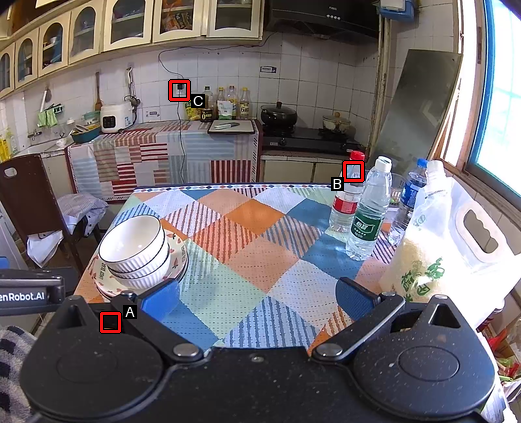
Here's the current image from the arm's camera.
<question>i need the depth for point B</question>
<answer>About 528 mm from the camera.</answer>
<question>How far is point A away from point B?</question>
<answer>I get 557 mm.</answer>
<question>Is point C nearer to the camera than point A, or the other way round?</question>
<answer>I'd say point A.</answer>
